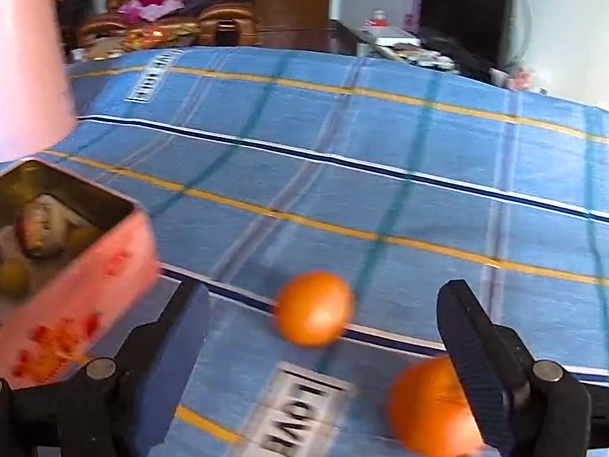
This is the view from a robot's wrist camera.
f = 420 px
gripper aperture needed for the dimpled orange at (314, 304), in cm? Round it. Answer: Close to 4 centimeters.
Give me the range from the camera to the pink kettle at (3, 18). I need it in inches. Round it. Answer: 12 inches from the camera.
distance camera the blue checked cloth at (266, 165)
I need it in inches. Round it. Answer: I'd say 14 inches.
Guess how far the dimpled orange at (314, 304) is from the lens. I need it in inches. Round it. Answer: Close to 7 inches.
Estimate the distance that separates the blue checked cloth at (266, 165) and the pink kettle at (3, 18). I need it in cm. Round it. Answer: It's about 31 centimeters.
